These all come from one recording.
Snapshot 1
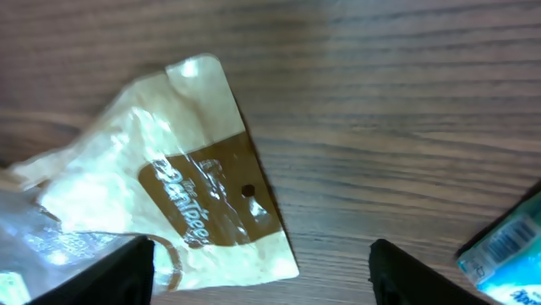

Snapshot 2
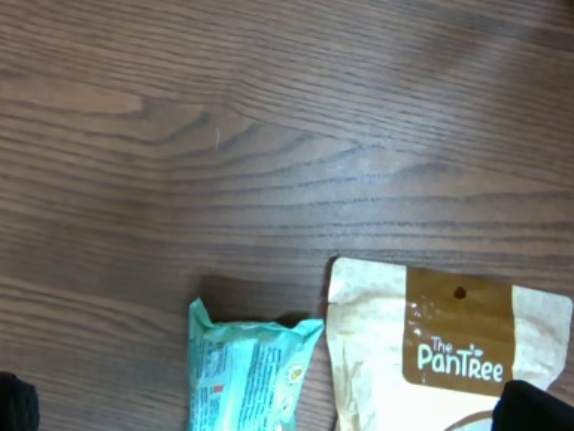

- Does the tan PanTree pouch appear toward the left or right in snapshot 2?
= right
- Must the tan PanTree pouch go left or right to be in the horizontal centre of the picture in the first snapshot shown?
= right
